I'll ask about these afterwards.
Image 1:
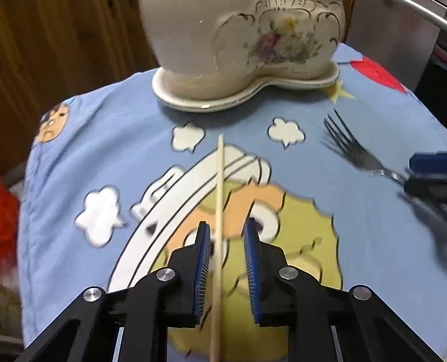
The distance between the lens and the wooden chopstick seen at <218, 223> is 14.8 centimeters.
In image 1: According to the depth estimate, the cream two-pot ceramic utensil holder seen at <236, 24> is 12.8 centimeters from the camera.
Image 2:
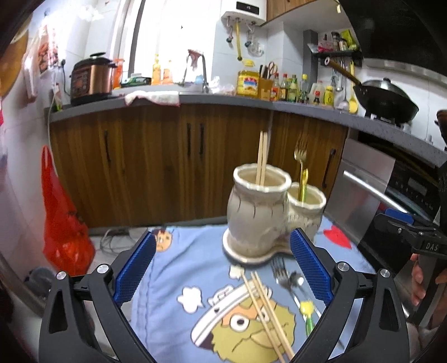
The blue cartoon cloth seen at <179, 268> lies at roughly 25.3 centimeters from the camera.
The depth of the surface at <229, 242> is 29.4 centimeters.
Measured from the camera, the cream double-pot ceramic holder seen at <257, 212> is 22.2 centimeters away.
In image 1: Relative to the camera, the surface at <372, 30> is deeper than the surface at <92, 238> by 21.3 centimeters.
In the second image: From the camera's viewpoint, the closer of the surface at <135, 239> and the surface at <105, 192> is the surface at <105, 192>.
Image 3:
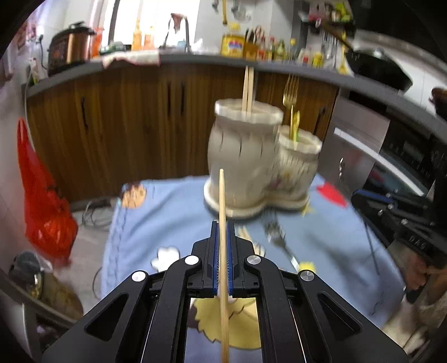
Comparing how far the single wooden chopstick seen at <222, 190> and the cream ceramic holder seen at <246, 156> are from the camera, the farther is the cream ceramic holder.
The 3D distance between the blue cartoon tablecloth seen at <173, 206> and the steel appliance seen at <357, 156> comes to 50.8 centimeters.
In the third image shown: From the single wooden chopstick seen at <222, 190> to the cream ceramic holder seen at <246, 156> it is 5.6 centimeters.
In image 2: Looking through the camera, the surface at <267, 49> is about 110.5 centimeters away.
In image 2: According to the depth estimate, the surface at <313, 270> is 7.3 centimeters from the camera.
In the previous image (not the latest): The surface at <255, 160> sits 95.4 centimeters from the camera.
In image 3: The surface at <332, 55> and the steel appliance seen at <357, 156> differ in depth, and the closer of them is the steel appliance seen at <357, 156>.
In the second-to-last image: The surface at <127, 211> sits 83.6 centimeters from the camera.
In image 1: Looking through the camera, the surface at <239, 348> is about 10.5 centimeters away.
